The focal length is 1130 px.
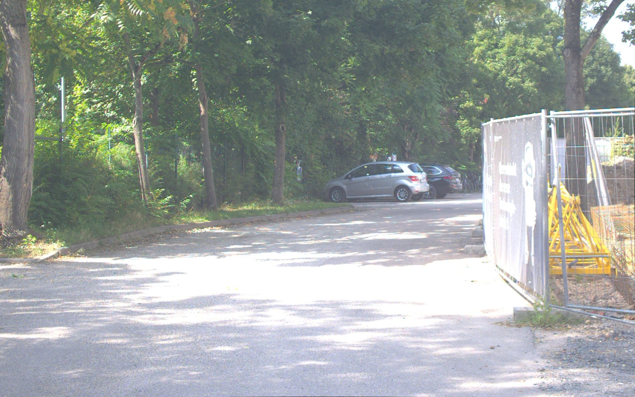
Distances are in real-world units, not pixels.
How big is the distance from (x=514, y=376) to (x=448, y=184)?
1514 inches

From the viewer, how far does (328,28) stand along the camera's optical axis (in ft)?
94.4

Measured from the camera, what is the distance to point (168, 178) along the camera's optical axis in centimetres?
2679

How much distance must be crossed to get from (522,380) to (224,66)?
2000 centimetres

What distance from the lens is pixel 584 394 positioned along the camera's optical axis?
7552 mm

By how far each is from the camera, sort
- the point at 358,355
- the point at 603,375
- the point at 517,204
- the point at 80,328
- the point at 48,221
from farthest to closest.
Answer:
the point at 48,221, the point at 517,204, the point at 80,328, the point at 358,355, the point at 603,375

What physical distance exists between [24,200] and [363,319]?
8.35m

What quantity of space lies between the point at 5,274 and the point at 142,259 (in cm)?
250

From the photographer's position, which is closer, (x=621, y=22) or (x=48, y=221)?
(x=621, y=22)

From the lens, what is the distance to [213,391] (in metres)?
7.64

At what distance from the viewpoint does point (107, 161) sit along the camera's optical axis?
22946 mm

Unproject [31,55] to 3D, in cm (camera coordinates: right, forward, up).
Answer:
(-438, 1749, 213)

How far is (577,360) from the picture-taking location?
8670 mm

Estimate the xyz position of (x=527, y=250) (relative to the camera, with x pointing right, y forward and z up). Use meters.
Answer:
(2.29, 12.28, -0.60)

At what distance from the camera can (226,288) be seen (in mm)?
13918

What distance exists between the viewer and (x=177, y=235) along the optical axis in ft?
73.1

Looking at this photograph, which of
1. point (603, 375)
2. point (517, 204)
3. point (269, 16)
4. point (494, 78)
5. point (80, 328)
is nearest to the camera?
point (603, 375)

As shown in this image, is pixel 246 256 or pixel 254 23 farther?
pixel 254 23

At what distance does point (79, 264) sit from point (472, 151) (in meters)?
53.5

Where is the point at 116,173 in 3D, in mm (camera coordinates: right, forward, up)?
(-4050, 23118, 429)

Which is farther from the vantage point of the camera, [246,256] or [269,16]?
[269,16]

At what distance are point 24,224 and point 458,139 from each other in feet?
154

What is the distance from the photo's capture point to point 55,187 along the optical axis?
20388mm
